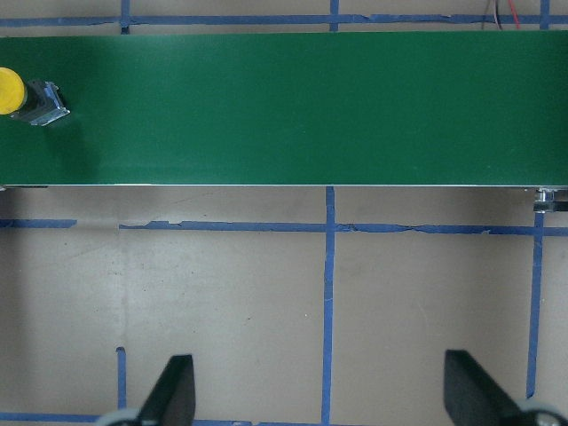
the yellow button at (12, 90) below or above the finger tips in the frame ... above
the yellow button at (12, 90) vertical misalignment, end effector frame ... up by 14.5 cm
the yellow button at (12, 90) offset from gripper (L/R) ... left by 24.5 cm
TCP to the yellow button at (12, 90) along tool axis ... 20.2 cm
